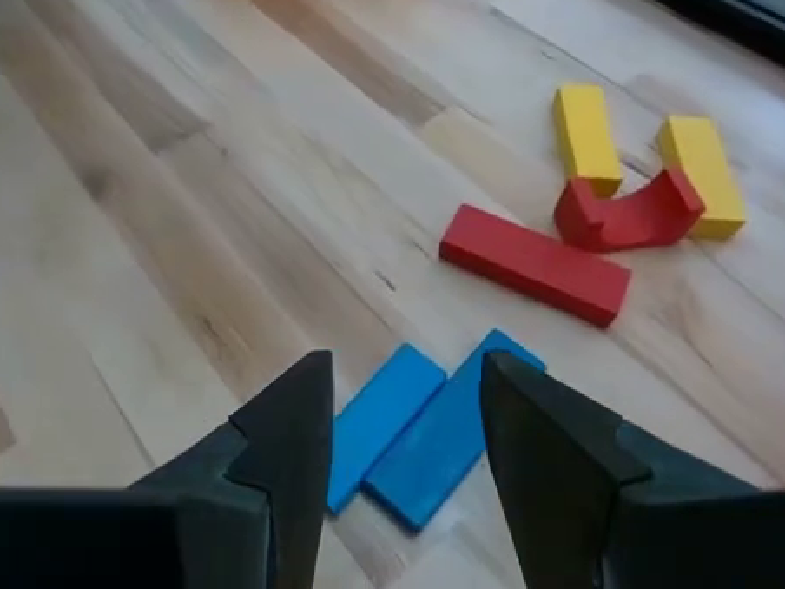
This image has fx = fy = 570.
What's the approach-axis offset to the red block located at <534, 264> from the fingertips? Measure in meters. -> 0.165 meters
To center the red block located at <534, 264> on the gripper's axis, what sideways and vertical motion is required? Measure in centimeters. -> right 7.8 centimeters, down 3.5 centimeters
